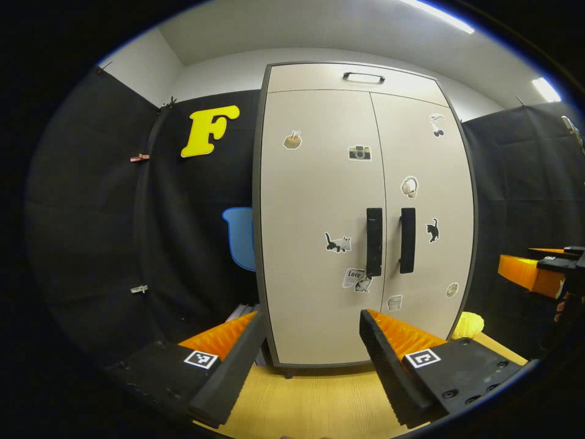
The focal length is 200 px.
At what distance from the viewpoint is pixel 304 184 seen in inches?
15.17

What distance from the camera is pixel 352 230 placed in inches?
14.78

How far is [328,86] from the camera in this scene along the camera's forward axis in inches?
14.86

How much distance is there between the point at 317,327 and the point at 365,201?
346mm

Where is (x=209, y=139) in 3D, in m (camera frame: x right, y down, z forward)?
(-0.408, -0.429, 0.805)

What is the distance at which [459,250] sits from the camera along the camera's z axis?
0.342m

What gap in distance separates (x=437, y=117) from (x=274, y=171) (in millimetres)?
459

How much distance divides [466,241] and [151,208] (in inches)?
47.38

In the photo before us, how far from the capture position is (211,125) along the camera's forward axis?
0.800 meters

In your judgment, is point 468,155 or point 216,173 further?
point 216,173

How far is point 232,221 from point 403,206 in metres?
0.662

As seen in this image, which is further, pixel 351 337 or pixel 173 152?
pixel 173 152

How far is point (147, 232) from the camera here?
75.2cm

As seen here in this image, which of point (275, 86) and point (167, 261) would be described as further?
point (167, 261)

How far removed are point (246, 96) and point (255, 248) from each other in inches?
36.33

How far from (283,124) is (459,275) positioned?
605mm

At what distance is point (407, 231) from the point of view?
0.334m

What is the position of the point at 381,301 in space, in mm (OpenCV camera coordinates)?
(197, 212, 370)

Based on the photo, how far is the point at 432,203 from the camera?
352mm

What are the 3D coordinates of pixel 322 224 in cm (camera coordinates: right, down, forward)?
(5.8, 1.0, 38.2)

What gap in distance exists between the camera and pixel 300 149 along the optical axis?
15.20 inches
